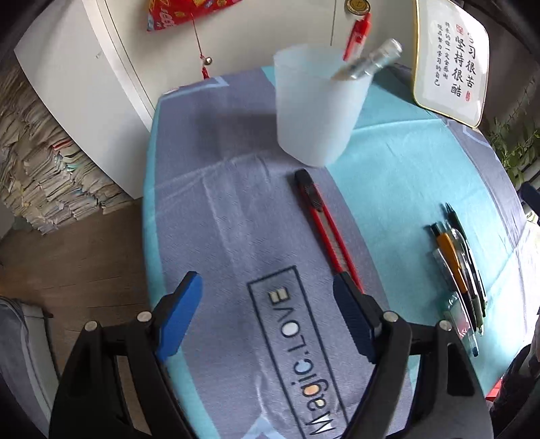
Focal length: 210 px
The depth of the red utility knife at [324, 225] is 0.16 m.
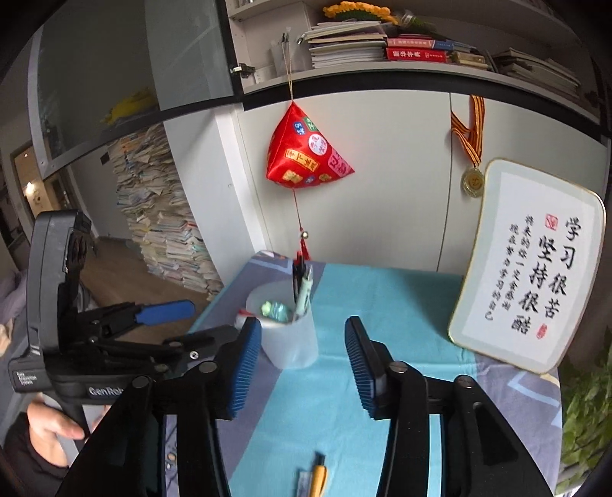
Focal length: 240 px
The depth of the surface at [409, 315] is 0.31 m.
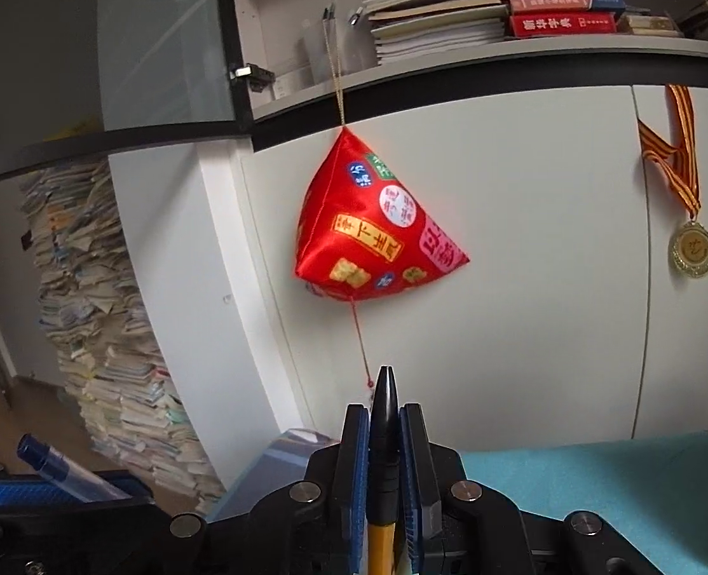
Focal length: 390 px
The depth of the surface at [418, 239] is 0.40 m.
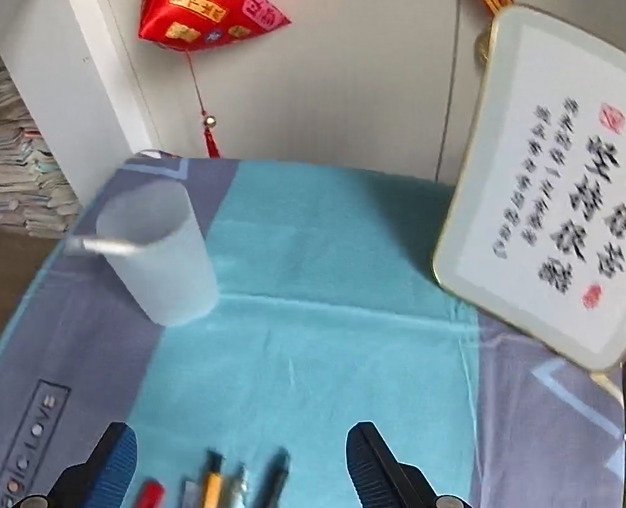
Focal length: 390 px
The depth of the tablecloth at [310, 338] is 0.29 m.
